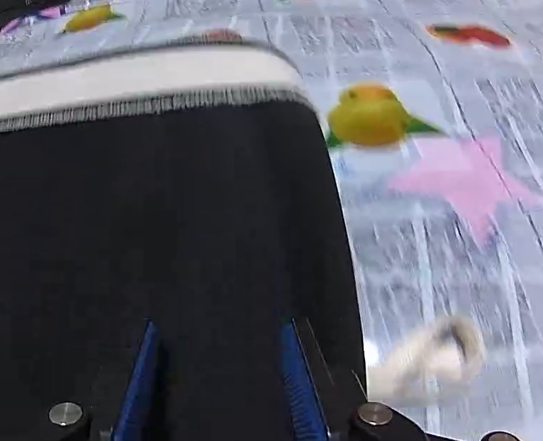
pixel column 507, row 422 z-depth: 143 mm
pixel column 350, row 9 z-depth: 374 mm
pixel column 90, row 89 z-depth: 200 mm
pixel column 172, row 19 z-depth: 388 mm
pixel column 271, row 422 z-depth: 109 mm
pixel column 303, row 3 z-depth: 386 mm
